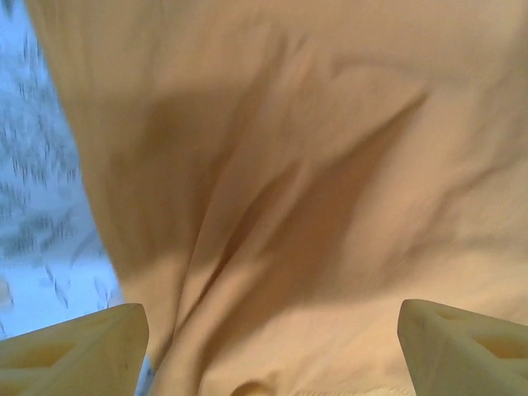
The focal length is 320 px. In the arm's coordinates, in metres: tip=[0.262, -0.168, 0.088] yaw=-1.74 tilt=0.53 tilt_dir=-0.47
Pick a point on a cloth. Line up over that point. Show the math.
Cloth: pixel (301, 165)
Where the gripper would land: (249, 275)
Offset right in the image ≈ 0.031 m
Offset up in the image ≈ 0.057 m
Image right, in the arm's axes = (cos(yaw), sin(yaw)) = (cos(-1.74), sin(-1.74)) = (-0.168, -0.986)
Image up, in the arm's axes = (-sin(yaw), cos(yaw)) = (0.986, -0.168)
Move = offset right · image right + offset up · image up = 0.031 · (-0.168, -0.986) + 0.057 · (0.986, -0.168) = (0.051, -0.040) m
Target = tip + move = (0.262, -0.168) + (0.051, -0.040) = (0.313, -0.208) m
Distance to move = √(0.051² + (-0.040)²) = 0.065 m
Already lined up (within 0.02 m)? 0.065 ≥ 0.02, so no
